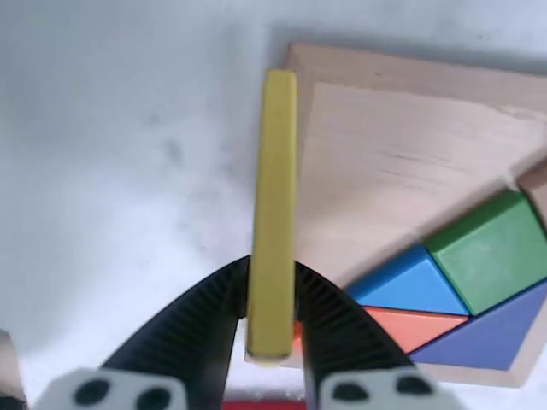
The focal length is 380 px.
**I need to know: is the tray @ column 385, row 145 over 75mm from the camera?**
Yes.

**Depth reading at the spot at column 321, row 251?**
Roughly 148mm.

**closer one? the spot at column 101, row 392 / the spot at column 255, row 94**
The spot at column 101, row 392 is closer.

